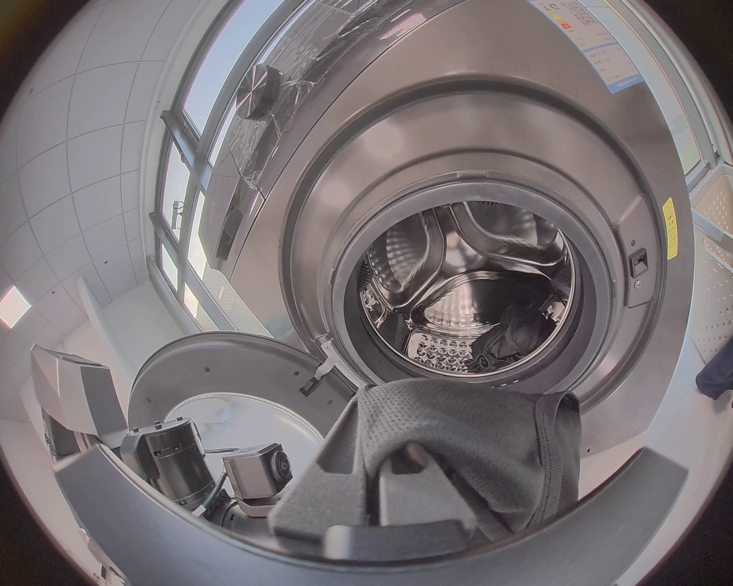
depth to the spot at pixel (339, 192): 172 mm
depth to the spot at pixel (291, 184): 173 mm
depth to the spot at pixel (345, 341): 266 mm
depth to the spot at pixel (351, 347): 269 mm
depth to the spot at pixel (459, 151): 120 mm
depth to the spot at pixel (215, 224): 241 mm
